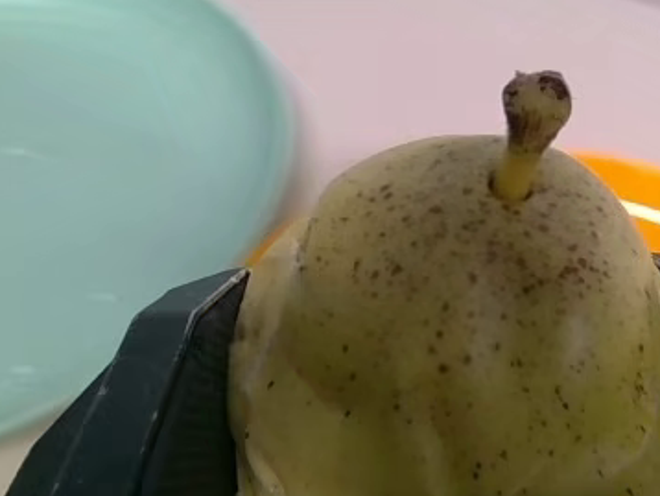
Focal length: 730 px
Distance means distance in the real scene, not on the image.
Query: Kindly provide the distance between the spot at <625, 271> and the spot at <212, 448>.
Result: about 0.047 meters
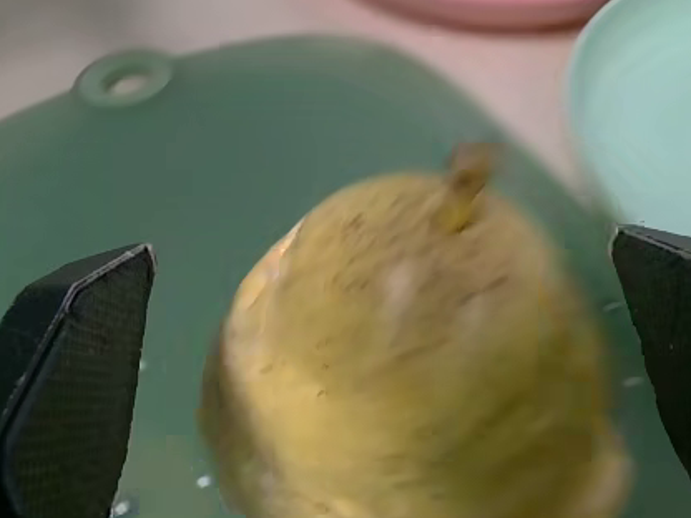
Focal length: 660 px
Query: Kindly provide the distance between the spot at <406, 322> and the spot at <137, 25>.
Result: about 0.234 meters
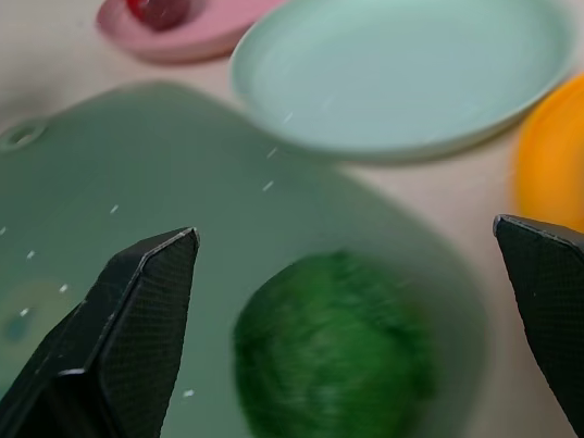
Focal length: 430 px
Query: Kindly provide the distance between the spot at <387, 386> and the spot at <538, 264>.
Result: about 0.047 meters
